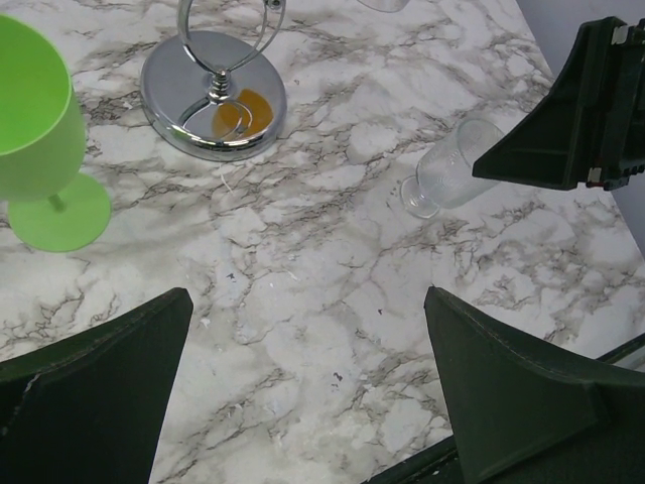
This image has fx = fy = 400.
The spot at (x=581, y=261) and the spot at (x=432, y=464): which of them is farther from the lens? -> the spot at (x=581, y=261)
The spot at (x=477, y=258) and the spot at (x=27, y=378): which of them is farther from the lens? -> the spot at (x=477, y=258)
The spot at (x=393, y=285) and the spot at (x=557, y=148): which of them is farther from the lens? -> the spot at (x=393, y=285)
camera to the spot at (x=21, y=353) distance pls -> 29.4 cm
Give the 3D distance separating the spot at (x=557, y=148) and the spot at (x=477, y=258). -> 22.1 cm
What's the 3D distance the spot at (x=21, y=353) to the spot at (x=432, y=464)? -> 36.6 cm
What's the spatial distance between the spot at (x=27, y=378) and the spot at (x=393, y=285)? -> 37.3 cm
